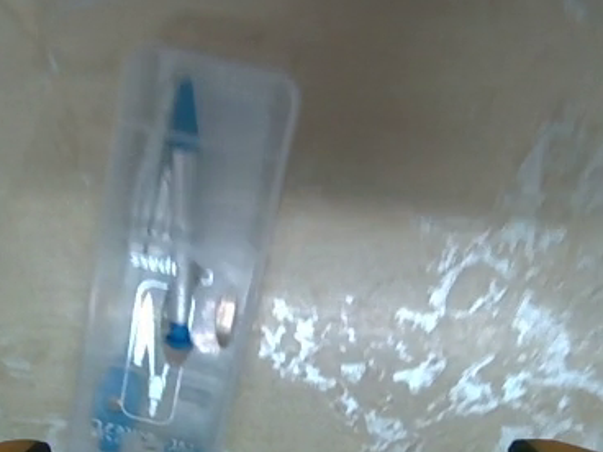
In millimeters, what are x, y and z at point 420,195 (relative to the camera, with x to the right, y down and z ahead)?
(30, -8, 163)

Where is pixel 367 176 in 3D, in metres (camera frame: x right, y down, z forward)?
(0.017, -0.013, 0.163)

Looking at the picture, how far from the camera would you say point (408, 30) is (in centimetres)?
15.4

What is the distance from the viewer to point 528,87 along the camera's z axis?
0.155m

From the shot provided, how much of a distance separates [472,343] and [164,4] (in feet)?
0.385

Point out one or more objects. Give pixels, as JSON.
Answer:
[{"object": "clear case", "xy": [182, 292]}]

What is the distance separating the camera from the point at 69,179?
16.8 cm

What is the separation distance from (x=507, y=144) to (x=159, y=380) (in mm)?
113

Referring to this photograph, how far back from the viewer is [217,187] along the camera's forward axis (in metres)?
0.166

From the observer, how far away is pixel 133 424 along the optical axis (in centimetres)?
18.5

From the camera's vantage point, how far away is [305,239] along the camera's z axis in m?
0.168

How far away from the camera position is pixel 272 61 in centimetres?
15.7

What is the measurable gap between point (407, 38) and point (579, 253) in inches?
2.73

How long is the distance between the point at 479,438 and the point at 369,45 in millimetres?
111

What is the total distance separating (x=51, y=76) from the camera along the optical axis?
161 mm
